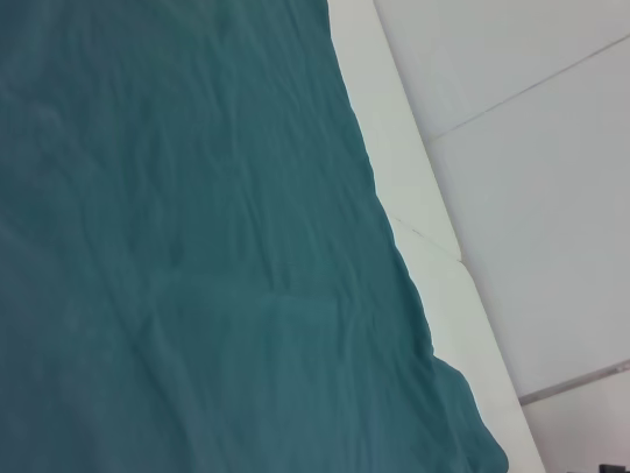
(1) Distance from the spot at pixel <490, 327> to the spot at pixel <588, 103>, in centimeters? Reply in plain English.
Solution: The spot at pixel <588, 103> and the spot at pixel <490, 327> are 30.7 centimeters apart.
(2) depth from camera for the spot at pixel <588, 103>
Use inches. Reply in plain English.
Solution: The estimated depth of the spot at pixel <588, 103> from the camera is 35.1 inches.
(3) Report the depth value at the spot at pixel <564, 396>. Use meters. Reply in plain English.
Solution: The depth of the spot at pixel <564, 396> is 0.827 meters.
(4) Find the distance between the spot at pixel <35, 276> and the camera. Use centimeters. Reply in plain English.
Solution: From the viewpoint of this photo, the spot at pixel <35, 276> is 27.7 centimeters away.
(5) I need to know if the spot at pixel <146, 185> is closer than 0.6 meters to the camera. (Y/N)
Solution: Y
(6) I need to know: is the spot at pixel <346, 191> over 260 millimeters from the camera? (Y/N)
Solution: Y
